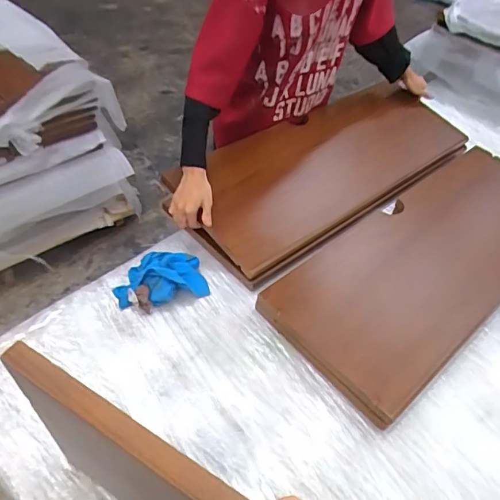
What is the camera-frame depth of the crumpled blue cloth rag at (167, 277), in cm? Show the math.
Edge pixels: (113, 293), (204, 277)
Real size across the line of sight ≈ 18.8 cm
Size in pixels = √((204 − 113)² + (293 − 277)²) = 92 px
Focal length ≈ 460 px
Distance = focal length × real size / size in pixels = 460 × 18.8 / 92 = 94.0 cm
